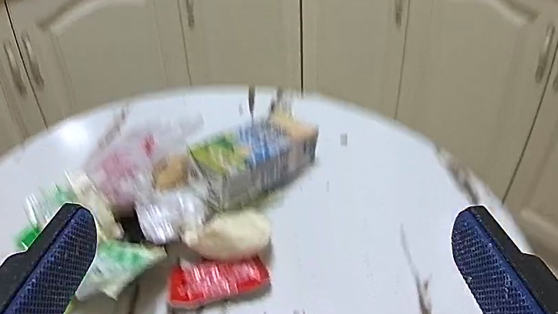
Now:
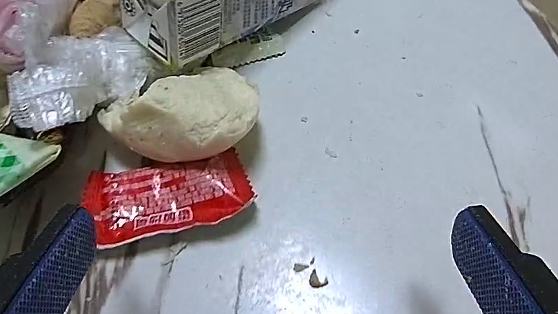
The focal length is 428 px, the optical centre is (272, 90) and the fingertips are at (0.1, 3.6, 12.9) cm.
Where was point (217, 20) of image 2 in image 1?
[247, 184]
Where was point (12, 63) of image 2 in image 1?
[124, 203]
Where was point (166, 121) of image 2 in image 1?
[223, 238]
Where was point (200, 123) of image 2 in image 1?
[241, 238]
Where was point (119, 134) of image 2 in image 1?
[195, 245]
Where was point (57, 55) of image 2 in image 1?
[159, 201]
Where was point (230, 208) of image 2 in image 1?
[258, 285]
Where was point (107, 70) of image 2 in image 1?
[183, 209]
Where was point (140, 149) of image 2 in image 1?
[206, 253]
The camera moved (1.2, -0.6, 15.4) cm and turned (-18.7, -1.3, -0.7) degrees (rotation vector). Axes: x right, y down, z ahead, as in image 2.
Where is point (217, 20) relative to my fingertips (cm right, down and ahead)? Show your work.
In image 1: (247, 184)
Lens distortion: small
Without the rotation = (247, 184) rotated by (18.7, 1.3, 0.7) degrees = (257, 42)
Shift in x = 257 - 217 = 40 px
Pixels from centre = 257 - 272 = -15 px
Depth = (focal length * move right - pixels from centre * move ahead) / shift = (428 * 1.2 - (-15) * 15.4) / 40 = (513.6 - (-231)) / 40 = 744.6 / 40 = 18.6 cm
Right of the camera = (x - centre x) * depth / focal length = (217 - 272) * 18.6 / 428 = -2.4 cm
Down from the camera = (y - centre y) * depth / focal length = (20 - 90) * 18.6 / 428 = -3.0 cm
Offset = (right, down, depth) - fingertips = (-2.4, -3.0, 18.6) - (0.1, 3.6, 12.9) = (-2.5, -6.6, 5.7) cm
Would closing now pinch that exact spot? no
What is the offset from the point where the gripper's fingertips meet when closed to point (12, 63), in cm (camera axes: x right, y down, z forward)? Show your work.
In image 1: (124, 203)
Lens distortion: too large to triangulate
Depth: about 17.5 cm
Right of the camera: about -12.2 cm
Down from the camera: about -1.3 cm
Offset = (right, down, depth) - fingertips = (-12.2, -1.3, 17.5) - (0.1, 3.6, 12.9) = (-12.3, -4.9, 4.6) cm
Would closing now pinch that exact spot? no
